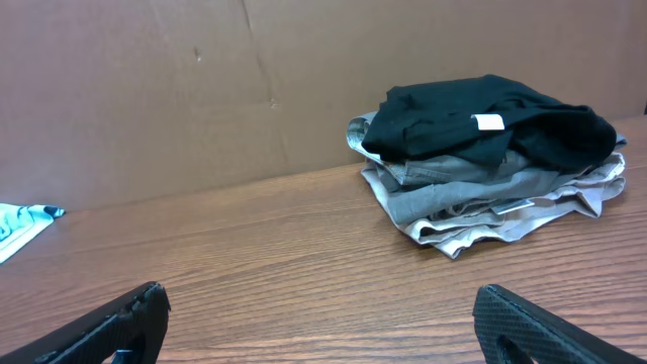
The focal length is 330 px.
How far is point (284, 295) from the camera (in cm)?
35.6
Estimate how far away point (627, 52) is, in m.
0.556
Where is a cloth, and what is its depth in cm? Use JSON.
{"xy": [25, 221], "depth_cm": 66.7}
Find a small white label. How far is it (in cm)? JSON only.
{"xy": [490, 120], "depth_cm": 35.6}
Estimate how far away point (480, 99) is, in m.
0.418
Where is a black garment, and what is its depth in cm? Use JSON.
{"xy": [423, 127], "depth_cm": 36.7}
